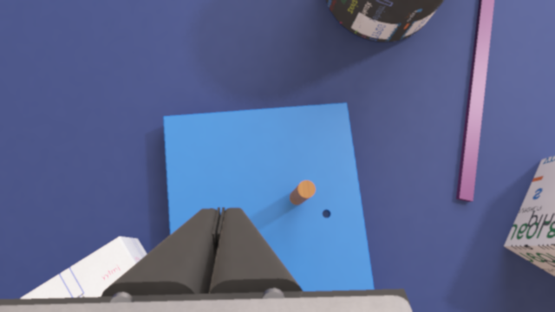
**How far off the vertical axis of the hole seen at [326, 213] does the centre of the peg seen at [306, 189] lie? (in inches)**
0.7 inches.

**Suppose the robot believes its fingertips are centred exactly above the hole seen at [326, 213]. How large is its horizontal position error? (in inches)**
2.2 inches.

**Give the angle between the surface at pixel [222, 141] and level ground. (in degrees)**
0°.

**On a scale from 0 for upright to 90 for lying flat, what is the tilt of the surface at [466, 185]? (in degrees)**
90°.

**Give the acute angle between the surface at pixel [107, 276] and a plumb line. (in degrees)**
90°.

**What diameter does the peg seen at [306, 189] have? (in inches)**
0.3 inches.

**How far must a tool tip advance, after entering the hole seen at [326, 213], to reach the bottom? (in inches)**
0.2 inches.

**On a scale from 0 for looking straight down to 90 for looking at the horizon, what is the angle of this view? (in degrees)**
13°.

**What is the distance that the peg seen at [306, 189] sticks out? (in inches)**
1.3 inches.

